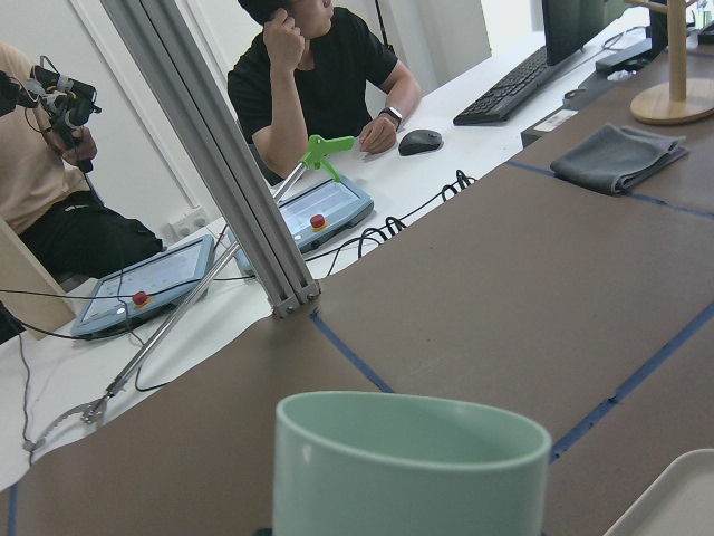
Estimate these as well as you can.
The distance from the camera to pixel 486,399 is 18.8 in.
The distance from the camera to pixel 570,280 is 22.3 in.
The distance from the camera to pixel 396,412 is 6.5 in.
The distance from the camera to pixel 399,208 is 40.5 in.
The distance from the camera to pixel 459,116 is 49.4 in.
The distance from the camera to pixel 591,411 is 17.1 in.
